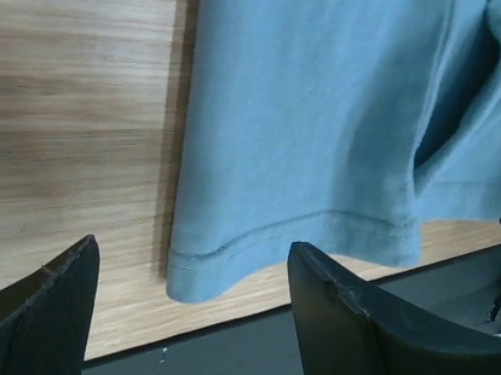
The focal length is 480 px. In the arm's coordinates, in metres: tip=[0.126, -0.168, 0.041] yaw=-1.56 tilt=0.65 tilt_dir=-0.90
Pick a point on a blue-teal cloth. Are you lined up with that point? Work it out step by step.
Blue-teal cloth: at (390, 45)
Going straight down, the gripper lands at: (151, 204)
Error right in the image: about 0.107 m
Error up in the image: about 0.047 m
Image right, in the arm's axes = (cos(yaw), sin(yaw)) = (cos(-1.56), sin(-1.56)) = (0.011, -1.000)
Image up, in the arm's axes = (-sin(yaw), cos(yaw)) = (1.000, 0.011)
Move = error right * image right + error up * image up = 0.107 * (0.011, -1.000) + 0.047 * (1.000, 0.011) = (0.048, -0.106) m
Target = tip + move = (0.126, -0.168) + (0.048, -0.106) = (0.174, -0.274) m
Distance to move = sqrt(0.048^2 + (-0.106)^2) = 0.116 m
Lined up (within 0.02 m)? 0.116 >= 0.02, so no
